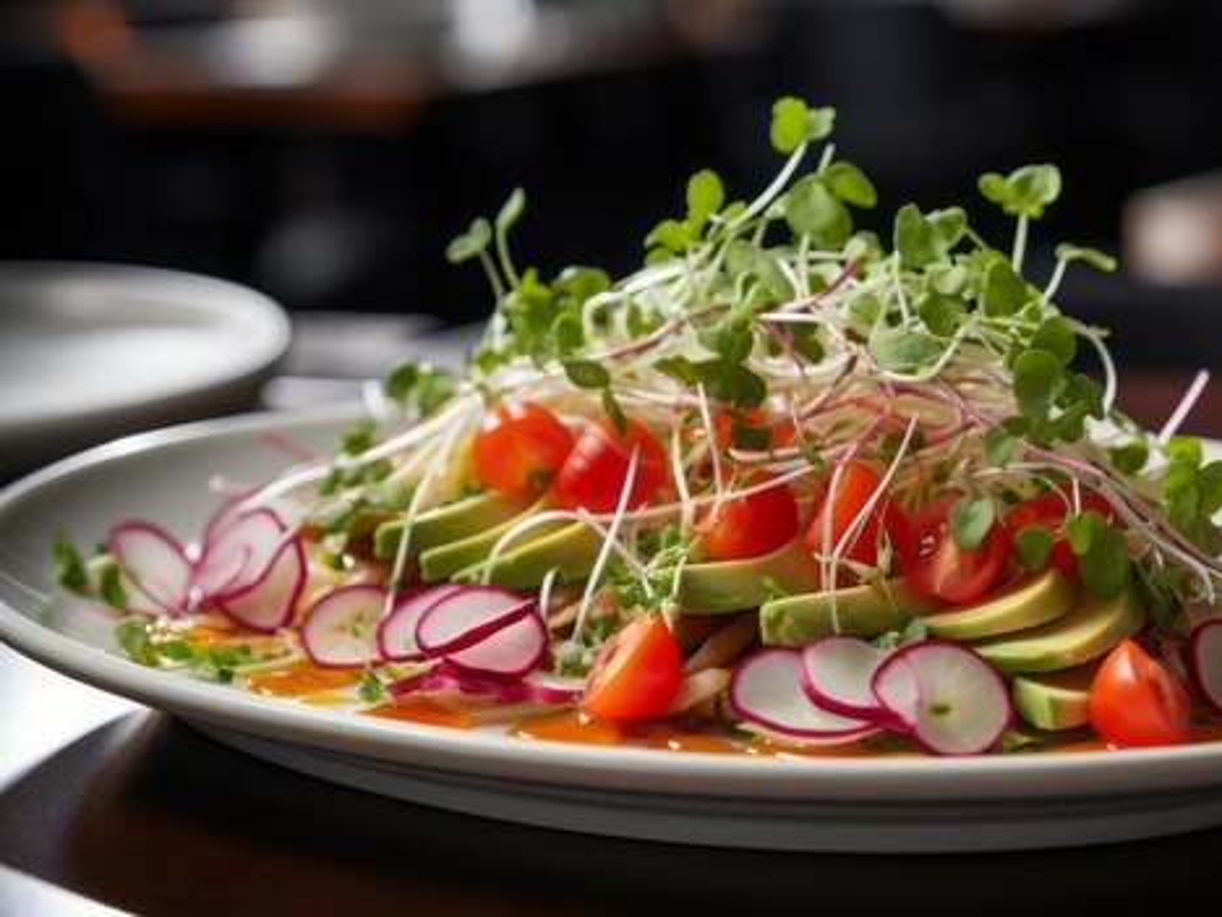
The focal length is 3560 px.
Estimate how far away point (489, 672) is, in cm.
68.7
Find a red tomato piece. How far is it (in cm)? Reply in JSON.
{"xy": [609, 468], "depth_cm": 74.9}
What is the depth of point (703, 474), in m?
0.751
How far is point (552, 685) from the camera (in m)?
0.693
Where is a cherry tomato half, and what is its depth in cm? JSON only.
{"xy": [949, 557], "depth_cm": 70.0}
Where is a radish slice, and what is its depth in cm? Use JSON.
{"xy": [787, 701], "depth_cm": 66.9}
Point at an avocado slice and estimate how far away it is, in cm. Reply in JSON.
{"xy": [847, 607], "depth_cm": 69.5}
